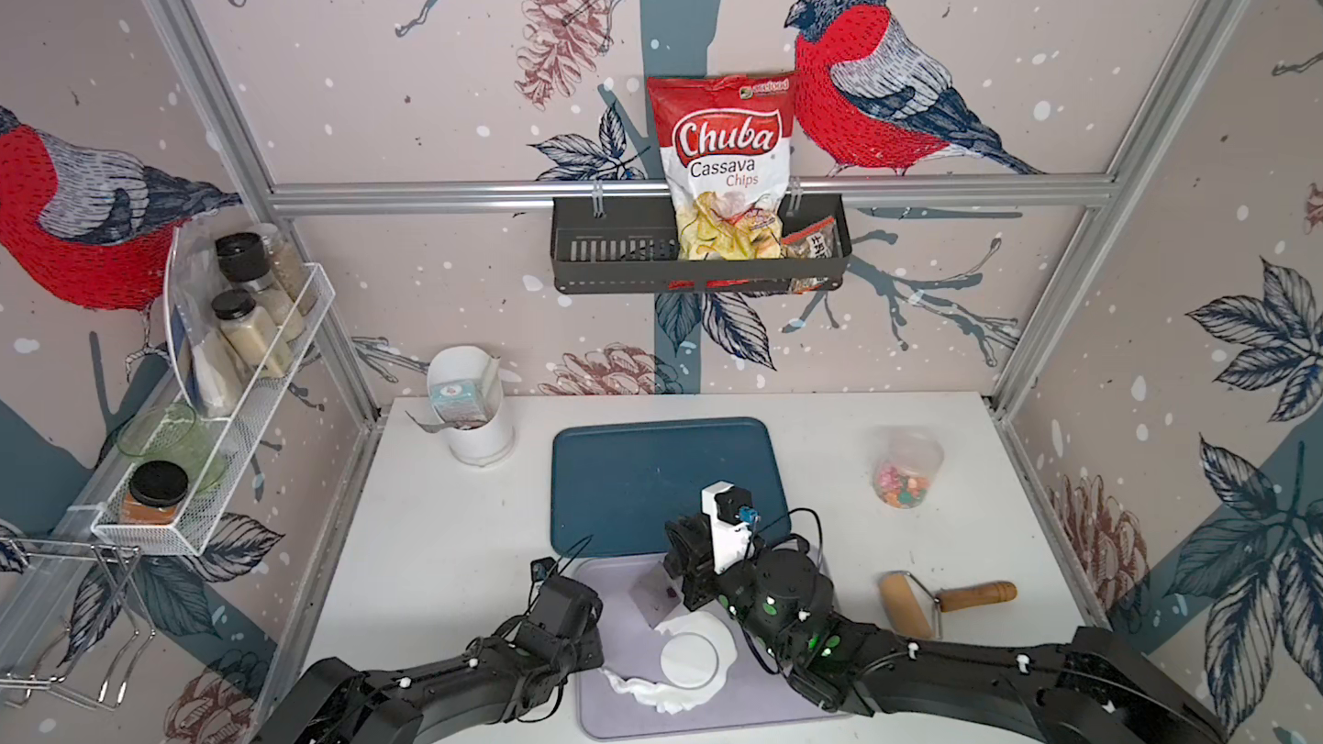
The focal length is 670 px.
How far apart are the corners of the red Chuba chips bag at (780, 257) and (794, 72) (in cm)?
21.2
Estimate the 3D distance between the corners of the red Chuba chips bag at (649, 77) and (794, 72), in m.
0.173
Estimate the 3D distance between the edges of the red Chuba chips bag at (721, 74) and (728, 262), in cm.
21.7
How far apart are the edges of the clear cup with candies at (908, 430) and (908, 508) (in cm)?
12.9
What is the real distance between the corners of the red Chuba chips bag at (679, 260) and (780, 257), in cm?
13.4
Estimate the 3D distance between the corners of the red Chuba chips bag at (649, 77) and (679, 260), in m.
0.218
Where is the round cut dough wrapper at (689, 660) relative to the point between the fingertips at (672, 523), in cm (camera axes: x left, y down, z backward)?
-2.7, 19.9, -11.2
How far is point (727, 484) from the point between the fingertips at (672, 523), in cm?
12.4
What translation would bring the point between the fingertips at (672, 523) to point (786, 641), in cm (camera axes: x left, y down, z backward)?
-10.8, 10.2, 14.7
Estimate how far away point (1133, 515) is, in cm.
95.0
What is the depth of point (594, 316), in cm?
114.9
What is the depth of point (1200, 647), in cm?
83.4
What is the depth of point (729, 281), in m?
0.914
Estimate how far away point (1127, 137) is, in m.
0.901
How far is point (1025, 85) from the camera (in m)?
0.865
